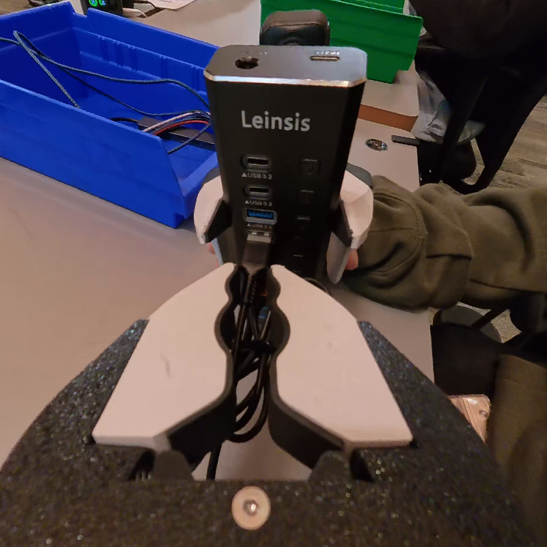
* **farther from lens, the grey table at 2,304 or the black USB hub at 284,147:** The grey table.
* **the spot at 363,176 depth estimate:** 8 inches.
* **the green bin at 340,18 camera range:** 23 inches.
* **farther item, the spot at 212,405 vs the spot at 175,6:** The spot at 175,6.
